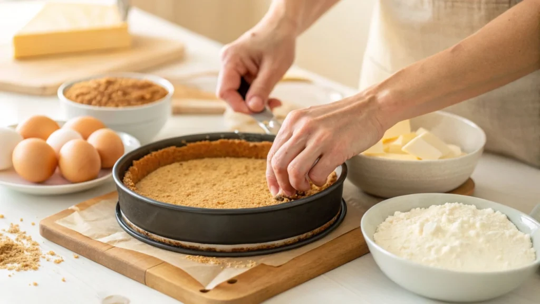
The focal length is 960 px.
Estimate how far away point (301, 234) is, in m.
0.947
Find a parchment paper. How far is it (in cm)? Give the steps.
Position in the image: (204, 273)
Edge pixels: (59, 224), (358, 226)
Apparent size = sqrt((358 - 59)^2 + (226 - 224)^2) = 299 px
Actual size: about 30.2 cm
Distance = focal length * actual size / apparent size = 960 * 30.2 / 299 = 97.0 cm
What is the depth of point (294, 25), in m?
1.254
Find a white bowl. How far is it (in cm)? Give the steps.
Position in the image: (422, 170)
Edge pixels: (357, 187), (485, 136)
Apparent size = sqrt((485 - 357)^2 + (187 - 136)^2) = 138 px
Actual size: about 14.9 cm
Distance = focal length * actual size / apparent size = 960 * 14.9 / 138 = 103.7 cm
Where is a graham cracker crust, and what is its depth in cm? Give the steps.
Position in the image: (210, 174)
Edge pixels: (126, 173), (336, 179)
Apparent size = sqrt((336 - 126)^2 + (179 - 173)^2) = 210 px
Actual size: about 23.2 cm
Distance = focal length * actual size / apparent size = 960 * 23.2 / 210 = 106.1 cm
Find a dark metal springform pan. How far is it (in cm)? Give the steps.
Position in the image: (224, 218)
Edge pixels: (119, 197), (336, 217)
Apparent size = sqrt((336 - 119)^2 + (217 - 197)^2) = 218 px
Actual size: about 21.1 cm
Distance = focal length * actual size / apparent size = 960 * 21.1 / 218 = 92.9 cm
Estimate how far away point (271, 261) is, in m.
0.917
